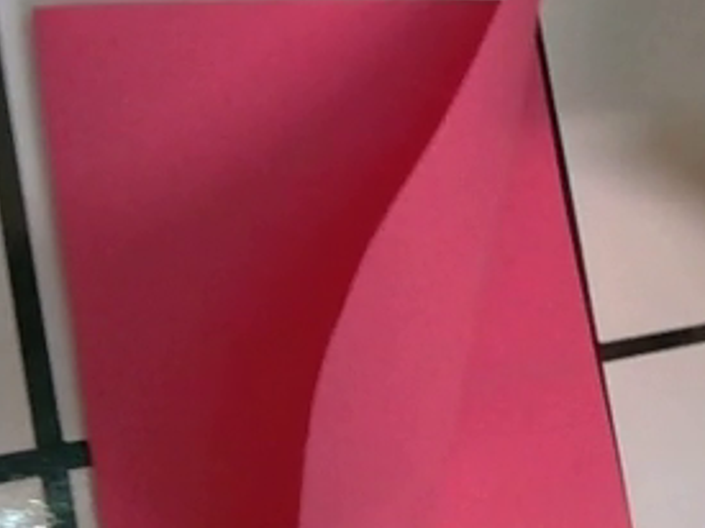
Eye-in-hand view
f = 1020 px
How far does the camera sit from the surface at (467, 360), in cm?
Around 18 cm.
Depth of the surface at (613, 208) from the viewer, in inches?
Around 8 in.
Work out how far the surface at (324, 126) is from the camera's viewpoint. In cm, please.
Around 17 cm.
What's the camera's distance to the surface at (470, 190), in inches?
Around 7 in.
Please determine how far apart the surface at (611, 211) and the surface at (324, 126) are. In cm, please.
Around 6 cm.
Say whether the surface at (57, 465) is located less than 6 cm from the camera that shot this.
No.
